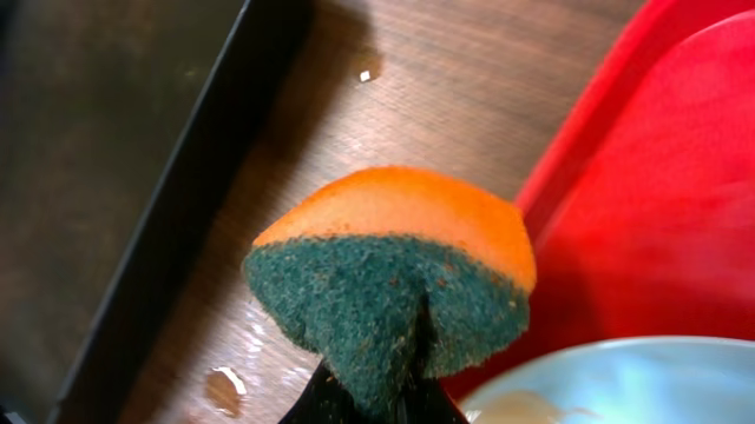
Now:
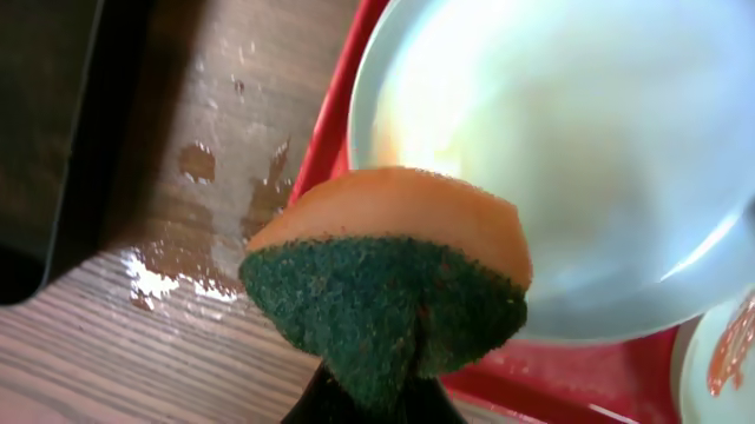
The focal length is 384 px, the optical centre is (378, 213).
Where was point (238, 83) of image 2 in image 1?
hidden
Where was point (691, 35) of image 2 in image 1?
out of view
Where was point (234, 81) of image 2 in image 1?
hidden
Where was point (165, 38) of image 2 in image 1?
[224, 239]
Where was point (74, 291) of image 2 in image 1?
out of view
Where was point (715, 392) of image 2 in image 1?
out of view
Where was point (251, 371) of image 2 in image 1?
out of view
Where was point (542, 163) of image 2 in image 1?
out of view
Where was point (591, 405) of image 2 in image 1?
out of view
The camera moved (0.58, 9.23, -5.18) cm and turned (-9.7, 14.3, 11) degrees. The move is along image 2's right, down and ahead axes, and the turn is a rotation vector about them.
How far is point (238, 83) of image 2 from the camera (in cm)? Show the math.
Same point in image 1: hidden, so can't triangulate
Depth ~ 20.0 cm
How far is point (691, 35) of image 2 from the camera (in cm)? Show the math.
Same point in image 1: out of view, so can't triangulate
Depth ~ 15.2 cm
